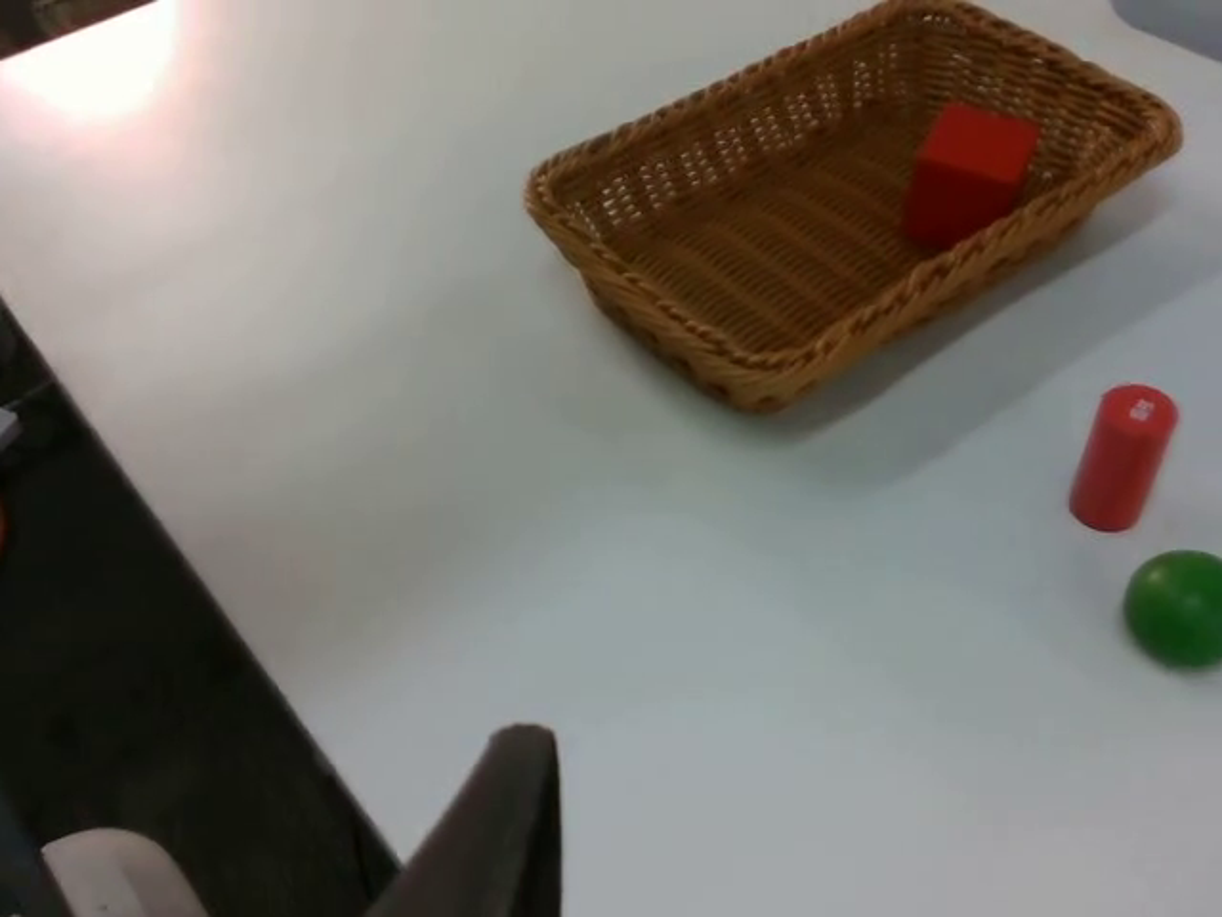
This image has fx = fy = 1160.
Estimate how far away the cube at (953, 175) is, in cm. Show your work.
Physical size: about 5.1 cm
Opposite edges: (915, 162), (1018, 197)
Size in pixels = sqrt((1018 - 915)^2 + (197 - 162)^2) = 109 px
Depth = focal length * physical size / size in pixels = 1160 * 5.1 / 109 = 54.3 cm
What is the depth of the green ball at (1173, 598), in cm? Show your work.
Physical size: about 4.2 cm
Opposite edges: (1173, 553), (1173, 665)
Size in pixels = 665 - 553 = 112 px
Depth = focal length * physical size / size in pixels = 1160 * 4.2 / 112 = 43.5 cm
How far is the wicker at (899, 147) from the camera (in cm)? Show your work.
Physical size: about 28.3 cm
Opposite edges: (610, 315), (1064, 52)
Size in pixels = sqrt((1064 - 610)^2 + (315 - 52)^2) = 525 px
Depth = focal length * physical size / size in pixels = 1160 * 28.3 / 525 = 62.5 cm
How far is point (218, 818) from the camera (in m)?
1.280
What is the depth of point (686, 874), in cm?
40.1
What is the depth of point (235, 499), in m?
0.531
